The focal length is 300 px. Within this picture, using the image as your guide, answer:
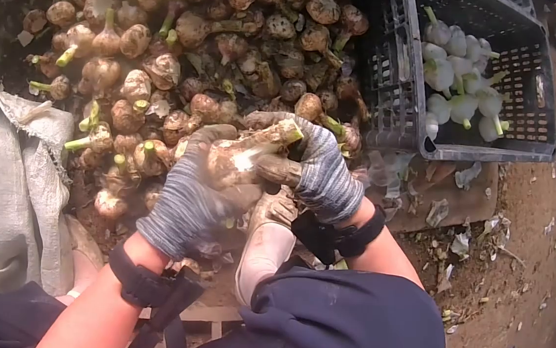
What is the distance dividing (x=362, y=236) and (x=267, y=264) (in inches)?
8.18

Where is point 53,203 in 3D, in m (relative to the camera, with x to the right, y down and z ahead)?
(-0.334, 0.045, 0.362)

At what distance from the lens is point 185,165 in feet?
0.849

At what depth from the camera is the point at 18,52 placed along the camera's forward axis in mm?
390

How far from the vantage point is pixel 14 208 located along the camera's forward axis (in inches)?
12.96

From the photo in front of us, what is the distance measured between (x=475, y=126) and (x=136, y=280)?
0.718 meters

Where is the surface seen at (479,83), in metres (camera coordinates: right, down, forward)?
(0.452, -0.193, 0.538)

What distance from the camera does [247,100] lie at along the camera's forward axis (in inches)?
20.06

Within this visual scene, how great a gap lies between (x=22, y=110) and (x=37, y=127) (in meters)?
0.052

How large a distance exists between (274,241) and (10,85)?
593 millimetres

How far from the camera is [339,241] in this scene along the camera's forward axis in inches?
12.00

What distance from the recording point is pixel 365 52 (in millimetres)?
510

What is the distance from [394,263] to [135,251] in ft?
0.856

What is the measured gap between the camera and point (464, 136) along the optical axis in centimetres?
59.7

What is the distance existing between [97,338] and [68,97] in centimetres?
41.8

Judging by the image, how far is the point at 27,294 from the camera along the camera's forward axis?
0.296m

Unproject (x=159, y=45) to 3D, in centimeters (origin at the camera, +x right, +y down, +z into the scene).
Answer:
(-17.7, -20.1, 41.2)

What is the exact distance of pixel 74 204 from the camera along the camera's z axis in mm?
463
